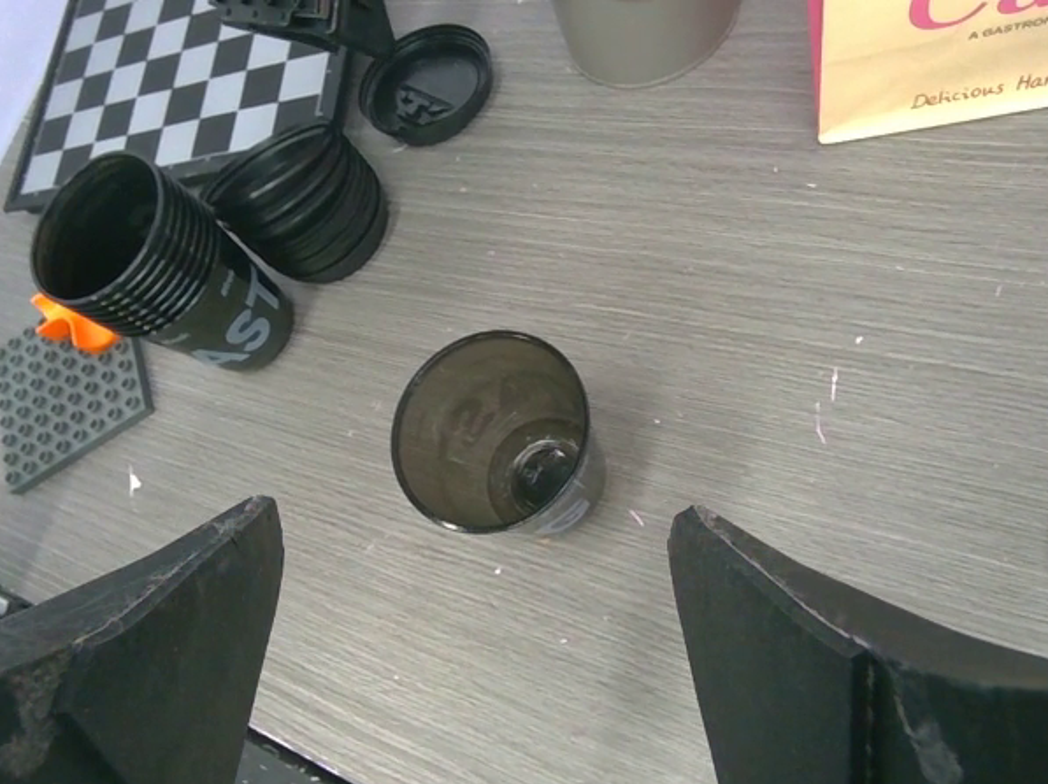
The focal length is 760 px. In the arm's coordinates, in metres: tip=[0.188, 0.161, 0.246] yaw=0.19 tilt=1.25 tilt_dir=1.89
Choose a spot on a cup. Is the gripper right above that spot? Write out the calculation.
Cup: at (495, 455)
Where the gripper would land: (666, 630)
Error right in the picture ≈ -0.075 m
Error up in the picture ≈ 0.089 m
Picture right, in the arm's axes = (cos(yaw), sin(yaw)) = (cos(0.19), sin(0.19)) = (0.982, 0.189)
Picture up, in the arm's axes = (-sin(yaw), cos(yaw)) = (-0.189, 0.982)
Move = error right · picture right + error up · picture up = -0.075 · (0.982, 0.189) + 0.089 · (-0.189, 0.982) = (-0.090, 0.073) m
Goal = tip + move = (0.188, 0.161) + (-0.090, 0.073) = (0.098, 0.234) m
Length of the move = √((-0.090)² + 0.073²) = 0.116 m
Lined up (within 0.02 m)? 0.116 ≥ 0.02, so no
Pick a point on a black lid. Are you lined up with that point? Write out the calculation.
Black lid: at (423, 92)
Where the gripper would land: (666, 630)
Error right in the picture ≈ -0.128 m
Error up in the picture ≈ 0.358 m
Picture right, in the arm's axes = (cos(yaw), sin(yaw)) = (cos(0.19), sin(0.19)) = (0.982, 0.189)
Picture up, in the arm's axes = (-sin(yaw), cos(yaw)) = (-0.189, 0.982)
Move = error right · picture right + error up · picture up = -0.128 · (0.982, 0.189) + 0.358 · (-0.189, 0.982) = (-0.193, 0.327) m
Goal = tip + move = (0.188, 0.161) + (-0.193, 0.327) = (-0.005, 0.488) m
Length of the move = √((-0.193)² + 0.327²) = 0.380 m
Lined up (within 0.02 m)? 0.380 ≥ 0.02, so no
